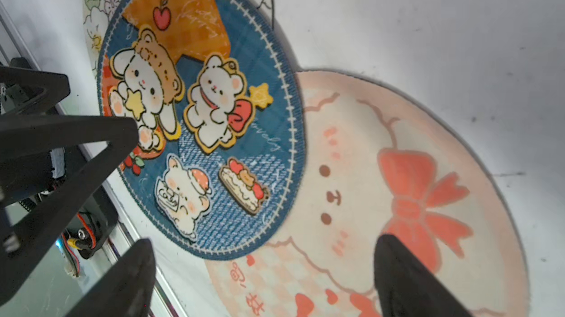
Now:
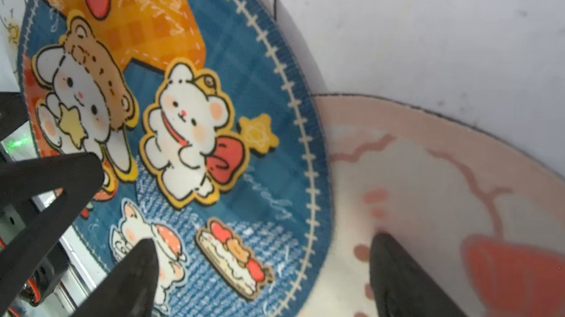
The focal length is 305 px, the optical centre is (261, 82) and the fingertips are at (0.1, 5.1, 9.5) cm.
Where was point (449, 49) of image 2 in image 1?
[364, 41]
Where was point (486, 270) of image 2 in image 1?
[391, 170]
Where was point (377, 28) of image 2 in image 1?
[327, 31]
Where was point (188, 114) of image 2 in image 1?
[218, 87]
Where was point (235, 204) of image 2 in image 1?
[245, 145]
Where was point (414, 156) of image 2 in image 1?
[350, 104]
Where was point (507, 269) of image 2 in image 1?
[401, 167]
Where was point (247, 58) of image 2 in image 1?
[255, 50]
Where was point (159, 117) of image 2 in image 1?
[198, 91]
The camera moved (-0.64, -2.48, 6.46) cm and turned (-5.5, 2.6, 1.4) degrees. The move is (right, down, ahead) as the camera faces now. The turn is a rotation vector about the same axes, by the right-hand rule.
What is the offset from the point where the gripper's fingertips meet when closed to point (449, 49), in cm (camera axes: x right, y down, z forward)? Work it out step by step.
In image 1: (364, 41)
Lens distortion: small
Without the rotation = (364, 41) rotated by (5.5, -2.6, -1.4) degrees = (349, 9)
Disparity in x = 349 - 449 = -100 px
Pixels from centre = 349 - 261 = 88 px
Depth = (focal length * move right - pixels from centre * move ahead) / disparity = (305 * (-0.64) - 88 * 6.46) / (-100) = (-195.2 - 568.48) / (-100) = -763.68 / (-100) = 7.6 cm
Right of the camera = (x - centre x) * depth / focal length = (449 - 261) * 7.6 / 305 = 4.7 cm
Down from the camera = (y - centre y) * depth / focal length = (49 - 82) * 7.6 / 305 = -0.8 cm
Offset = (right, down, depth) - fingertips = (4.7, -0.8, 7.6) - (0.1, 5.1, 9.5) = (4.6, -5.9, -1.9) cm
Between the fingers? no
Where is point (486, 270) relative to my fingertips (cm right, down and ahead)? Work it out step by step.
In image 1: (391, 170)
Lens distortion: small
Without the rotation = (391, 170) rotated by (5.5, -2.6, -1.4) degrees = (374, 135)
Disparity in y = 135 - 270 = -135 px
Pixels from centre = 135 - 82 = 53 px
Depth = (focal length * move down - pixels from centre * move ahead) / disparity = (305 * (-2.48) - 53 * 6.46) / (-135) = (-756.4 - 342.38) / (-135) = -1098.78 / (-135) = 8.1 cm
Right of the camera: about 6.0 cm
Down from the camera: about 4.7 cm
Offset = (right, down, depth) - fingertips = (6.0, 4.7, 8.1) - (0.1, 5.1, 9.5) = (5.9, -0.4, -1.4) cm
Between the fingers? no
